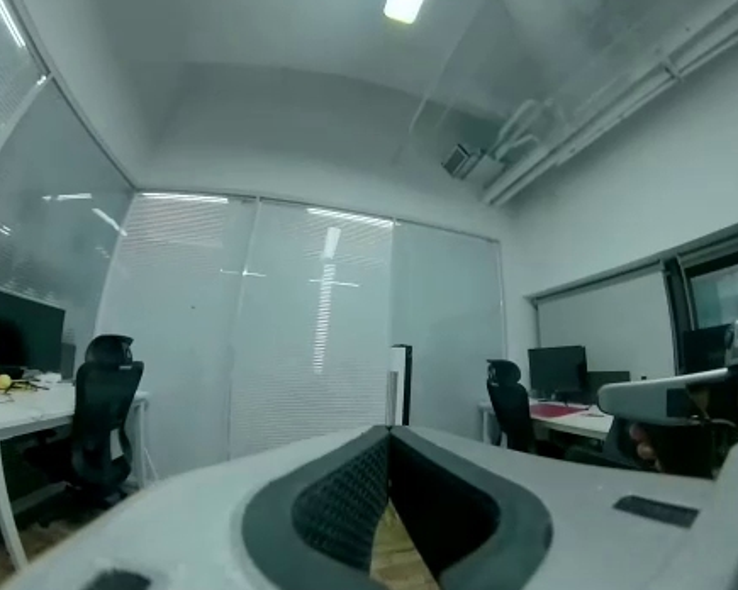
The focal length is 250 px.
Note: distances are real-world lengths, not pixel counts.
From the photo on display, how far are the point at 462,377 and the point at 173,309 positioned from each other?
243.7 centimetres

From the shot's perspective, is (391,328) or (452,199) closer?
(391,328)

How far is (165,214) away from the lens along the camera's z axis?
1.830 m

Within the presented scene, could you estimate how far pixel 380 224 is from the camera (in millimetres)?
2267

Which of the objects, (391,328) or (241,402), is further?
(391,328)

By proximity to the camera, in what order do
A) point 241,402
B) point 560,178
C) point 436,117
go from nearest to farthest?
point 241,402
point 560,178
point 436,117

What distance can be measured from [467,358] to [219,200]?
258.3 centimetres

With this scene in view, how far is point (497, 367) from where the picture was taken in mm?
1615

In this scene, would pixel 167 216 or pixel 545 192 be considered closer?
pixel 167 216

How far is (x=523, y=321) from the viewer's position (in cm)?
239.4

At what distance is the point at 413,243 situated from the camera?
2.301 metres

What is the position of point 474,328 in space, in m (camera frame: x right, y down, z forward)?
(0.983, 0.309, 2.260)

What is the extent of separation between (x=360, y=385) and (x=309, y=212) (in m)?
1.499

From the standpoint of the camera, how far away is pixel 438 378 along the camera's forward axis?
206.1 centimetres

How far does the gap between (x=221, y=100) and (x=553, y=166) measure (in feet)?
11.433

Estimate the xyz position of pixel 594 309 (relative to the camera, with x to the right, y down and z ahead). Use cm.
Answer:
(195.2, 11.3, 175.7)

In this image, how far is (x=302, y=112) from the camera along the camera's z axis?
7.372 ft

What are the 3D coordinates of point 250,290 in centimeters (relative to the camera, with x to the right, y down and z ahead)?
(-91.3, -3.6, 188.1)

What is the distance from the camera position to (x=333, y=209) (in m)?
2.184

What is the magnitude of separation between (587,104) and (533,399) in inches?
100.55

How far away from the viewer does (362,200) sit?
2.260 meters

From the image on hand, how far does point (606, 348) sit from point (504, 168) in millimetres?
2014

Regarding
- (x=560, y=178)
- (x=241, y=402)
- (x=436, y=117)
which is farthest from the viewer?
(x=436, y=117)
